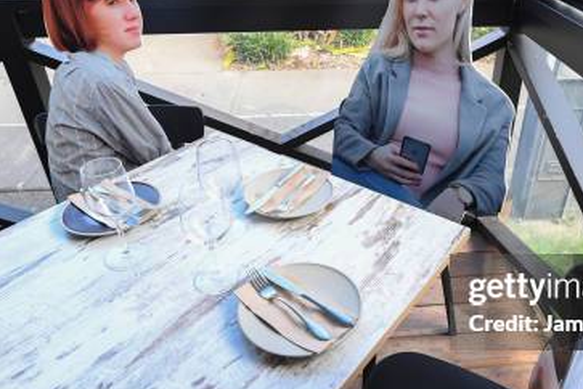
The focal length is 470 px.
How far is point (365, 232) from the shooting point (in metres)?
1.11

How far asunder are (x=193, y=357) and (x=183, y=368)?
25 millimetres

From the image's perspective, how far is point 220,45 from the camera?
2.31 metres

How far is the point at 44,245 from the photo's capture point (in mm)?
1153

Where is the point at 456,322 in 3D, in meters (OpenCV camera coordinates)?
(0.66, 0.51, 1.80)

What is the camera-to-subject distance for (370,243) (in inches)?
42.2

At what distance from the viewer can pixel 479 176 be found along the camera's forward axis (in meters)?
1.46

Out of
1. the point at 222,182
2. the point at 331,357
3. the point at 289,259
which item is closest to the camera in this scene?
the point at 331,357

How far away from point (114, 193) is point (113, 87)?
38 centimetres

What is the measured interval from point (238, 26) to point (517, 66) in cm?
125

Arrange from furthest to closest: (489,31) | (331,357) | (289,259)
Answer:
(489,31) → (289,259) → (331,357)

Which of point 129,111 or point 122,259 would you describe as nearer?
point 122,259

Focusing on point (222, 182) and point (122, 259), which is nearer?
point (122, 259)

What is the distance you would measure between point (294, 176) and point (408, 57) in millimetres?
611

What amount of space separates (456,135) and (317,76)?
1062mm

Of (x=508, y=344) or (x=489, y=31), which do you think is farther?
(x=489, y=31)

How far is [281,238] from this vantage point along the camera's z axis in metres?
1.11

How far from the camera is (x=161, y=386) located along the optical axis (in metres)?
0.81

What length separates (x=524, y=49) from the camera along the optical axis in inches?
77.4

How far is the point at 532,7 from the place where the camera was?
1.80 metres

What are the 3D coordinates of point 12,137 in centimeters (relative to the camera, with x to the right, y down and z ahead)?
(-141, -29, 267)

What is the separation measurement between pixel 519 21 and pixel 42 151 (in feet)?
7.27

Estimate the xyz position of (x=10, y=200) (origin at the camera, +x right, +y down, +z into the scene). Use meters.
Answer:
(-1.48, 0.03, 2.78)
